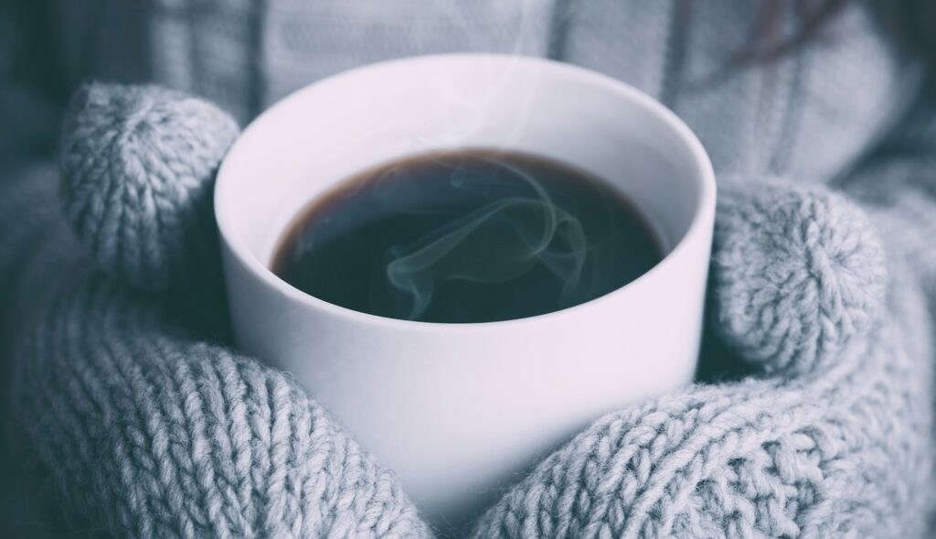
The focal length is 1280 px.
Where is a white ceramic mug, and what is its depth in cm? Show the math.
Pixel: (492, 366)
Edge pixels: (222, 242), (701, 291)
Apparent span = sqrt((701 - 222)**2 + (291 - 242)**2) = 481 px
Real span ~ 8.7 cm
Distance = focal length * real span / apparent span = 1280 * 8.7 / 481 = 23.2 cm
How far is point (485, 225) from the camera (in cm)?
27.8
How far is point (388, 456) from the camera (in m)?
0.229
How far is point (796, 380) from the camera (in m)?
0.254
